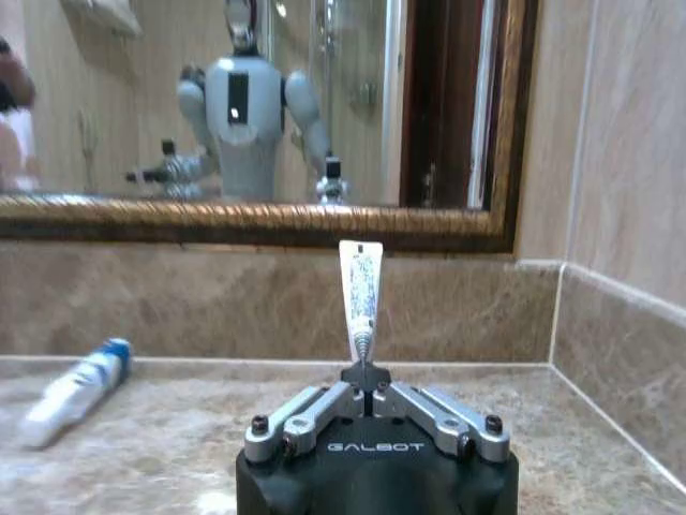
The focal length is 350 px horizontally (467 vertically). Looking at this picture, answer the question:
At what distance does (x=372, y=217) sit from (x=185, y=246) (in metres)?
0.27

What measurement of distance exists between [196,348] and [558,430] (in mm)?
492

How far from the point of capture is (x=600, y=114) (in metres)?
0.47

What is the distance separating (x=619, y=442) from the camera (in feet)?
1.32

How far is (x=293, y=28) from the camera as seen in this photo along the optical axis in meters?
0.47

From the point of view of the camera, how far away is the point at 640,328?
1.301 ft

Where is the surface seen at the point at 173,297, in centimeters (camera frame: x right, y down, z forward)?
(-25.2, 3.4, 50.8)

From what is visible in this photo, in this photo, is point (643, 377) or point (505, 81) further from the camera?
point (505, 81)

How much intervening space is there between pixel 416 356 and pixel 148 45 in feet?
1.64

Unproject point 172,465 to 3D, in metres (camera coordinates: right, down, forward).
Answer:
(-0.173, 0.148, 0.346)

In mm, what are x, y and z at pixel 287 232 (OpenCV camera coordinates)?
(-83, -36, 496)

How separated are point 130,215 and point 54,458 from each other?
236 mm

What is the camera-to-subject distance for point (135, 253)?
497 millimetres

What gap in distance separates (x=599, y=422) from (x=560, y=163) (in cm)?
27.5

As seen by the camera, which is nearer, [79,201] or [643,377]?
[643,377]

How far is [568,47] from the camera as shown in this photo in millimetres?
495

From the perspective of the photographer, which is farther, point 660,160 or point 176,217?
point 176,217

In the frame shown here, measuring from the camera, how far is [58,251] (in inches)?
19.38

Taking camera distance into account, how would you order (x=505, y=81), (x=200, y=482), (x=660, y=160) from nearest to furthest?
(x=200, y=482), (x=660, y=160), (x=505, y=81)

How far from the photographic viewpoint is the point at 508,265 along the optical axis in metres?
0.53

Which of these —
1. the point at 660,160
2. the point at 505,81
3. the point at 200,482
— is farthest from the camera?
the point at 505,81

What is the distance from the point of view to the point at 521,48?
473 millimetres

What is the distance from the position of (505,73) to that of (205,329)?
19.85 inches
